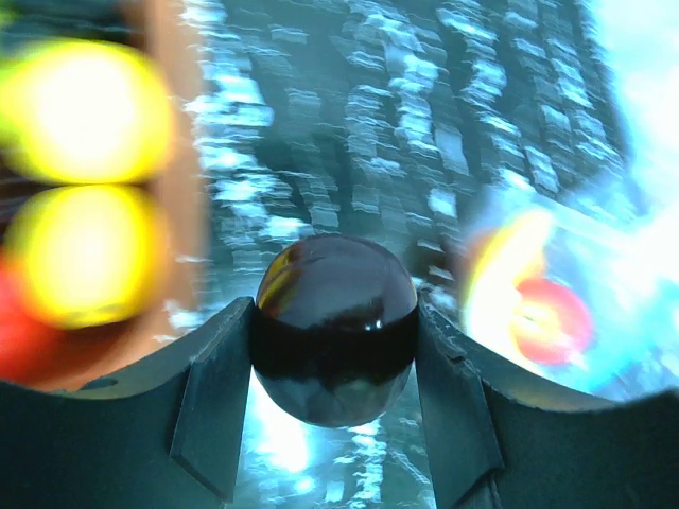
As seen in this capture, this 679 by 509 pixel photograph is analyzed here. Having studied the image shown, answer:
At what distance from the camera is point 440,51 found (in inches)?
19.28

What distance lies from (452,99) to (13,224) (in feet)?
1.462

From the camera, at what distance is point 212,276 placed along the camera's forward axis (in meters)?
0.368

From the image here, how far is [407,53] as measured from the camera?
470 mm

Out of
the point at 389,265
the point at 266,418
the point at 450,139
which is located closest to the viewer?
the point at 266,418

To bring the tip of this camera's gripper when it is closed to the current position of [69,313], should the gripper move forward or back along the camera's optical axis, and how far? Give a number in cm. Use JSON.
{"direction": "forward", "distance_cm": 5.4}

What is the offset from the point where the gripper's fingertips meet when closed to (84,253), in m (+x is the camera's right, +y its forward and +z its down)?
(-0.127, 0.057, -0.021)

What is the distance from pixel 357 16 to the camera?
0.447 metres

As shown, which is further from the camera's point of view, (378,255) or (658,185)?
(658,185)

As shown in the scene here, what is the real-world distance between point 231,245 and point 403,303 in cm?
27.9

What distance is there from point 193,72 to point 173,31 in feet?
0.505

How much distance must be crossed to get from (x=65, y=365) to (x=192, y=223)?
165mm

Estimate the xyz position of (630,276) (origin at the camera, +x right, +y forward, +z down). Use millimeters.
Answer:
(425, 601, 26)

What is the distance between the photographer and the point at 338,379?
0.118 metres

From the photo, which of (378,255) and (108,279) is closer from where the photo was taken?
(378,255)

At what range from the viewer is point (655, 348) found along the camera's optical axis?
2.013 ft

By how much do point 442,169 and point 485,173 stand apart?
6.4 centimetres

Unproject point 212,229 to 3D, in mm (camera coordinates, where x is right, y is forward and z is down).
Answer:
(-115, 371, -26)

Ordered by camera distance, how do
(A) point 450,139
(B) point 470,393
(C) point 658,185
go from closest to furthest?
(B) point 470,393 < (A) point 450,139 < (C) point 658,185

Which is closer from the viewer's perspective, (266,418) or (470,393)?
(470,393)

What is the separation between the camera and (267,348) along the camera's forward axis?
0.107 metres

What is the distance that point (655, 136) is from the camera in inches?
23.84

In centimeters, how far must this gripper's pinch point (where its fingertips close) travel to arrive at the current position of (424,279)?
32.4

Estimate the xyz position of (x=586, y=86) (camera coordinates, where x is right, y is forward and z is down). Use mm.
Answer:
(356, 595, -250)

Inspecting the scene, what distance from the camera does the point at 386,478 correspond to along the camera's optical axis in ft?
1.391

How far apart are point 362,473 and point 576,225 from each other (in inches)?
16.88

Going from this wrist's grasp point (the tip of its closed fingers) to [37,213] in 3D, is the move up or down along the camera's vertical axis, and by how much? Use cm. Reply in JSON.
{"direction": "up", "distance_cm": 4.2}
